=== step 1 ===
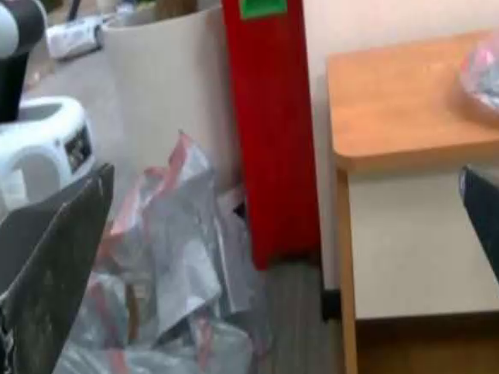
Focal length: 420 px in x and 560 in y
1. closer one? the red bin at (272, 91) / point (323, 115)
point (323, 115)
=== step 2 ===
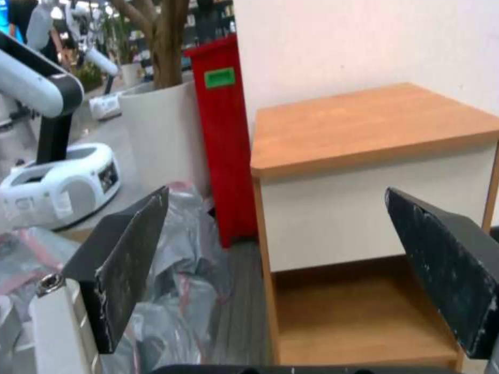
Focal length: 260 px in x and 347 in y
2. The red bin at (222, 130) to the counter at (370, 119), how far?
54.0 centimeters
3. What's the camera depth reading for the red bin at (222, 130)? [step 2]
91.5 centimeters
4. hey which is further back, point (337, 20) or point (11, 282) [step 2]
point (337, 20)
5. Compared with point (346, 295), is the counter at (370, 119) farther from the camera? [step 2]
no
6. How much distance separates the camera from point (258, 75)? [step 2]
69.7 centimeters
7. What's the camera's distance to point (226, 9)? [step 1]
86.6 centimeters
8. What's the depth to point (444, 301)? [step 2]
8.9 centimeters
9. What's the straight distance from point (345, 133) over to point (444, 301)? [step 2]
38.6 centimeters
